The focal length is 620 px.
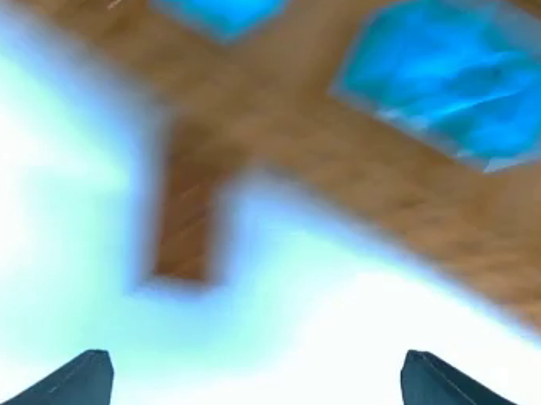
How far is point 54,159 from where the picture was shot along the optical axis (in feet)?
0.834

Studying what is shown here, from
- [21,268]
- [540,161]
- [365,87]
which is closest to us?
[365,87]

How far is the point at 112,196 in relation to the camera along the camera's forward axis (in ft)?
0.833

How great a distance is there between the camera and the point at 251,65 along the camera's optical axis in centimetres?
24.0

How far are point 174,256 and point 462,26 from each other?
5.22 inches

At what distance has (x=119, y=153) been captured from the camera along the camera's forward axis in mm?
252

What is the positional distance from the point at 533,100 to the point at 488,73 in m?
0.019

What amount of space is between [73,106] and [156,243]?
64 mm

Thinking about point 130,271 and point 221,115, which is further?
point 130,271

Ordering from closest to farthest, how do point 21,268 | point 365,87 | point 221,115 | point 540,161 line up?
point 221,115 → point 365,87 → point 540,161 → point 21,268

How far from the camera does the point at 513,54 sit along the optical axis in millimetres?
196

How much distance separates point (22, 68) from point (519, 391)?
0.791 feet

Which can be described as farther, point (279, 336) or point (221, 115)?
point (279, 336)

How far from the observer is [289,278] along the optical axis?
0.253 meters

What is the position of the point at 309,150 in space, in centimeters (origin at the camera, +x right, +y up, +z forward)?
(1.2, 1.5, 19.1)

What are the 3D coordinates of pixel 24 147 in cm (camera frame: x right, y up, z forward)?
(-10.0, 2.2, 25.4)

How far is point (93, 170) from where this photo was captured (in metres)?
0.253

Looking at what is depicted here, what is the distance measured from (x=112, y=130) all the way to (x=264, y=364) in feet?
0.375

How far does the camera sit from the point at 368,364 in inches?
10.01

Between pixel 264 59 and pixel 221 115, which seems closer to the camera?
pixel 221 115

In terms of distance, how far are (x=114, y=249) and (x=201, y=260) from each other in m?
0.038

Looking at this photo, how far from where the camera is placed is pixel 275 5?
221 millimetres

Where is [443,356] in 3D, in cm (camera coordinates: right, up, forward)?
(7.2, -6.4, 25.2)
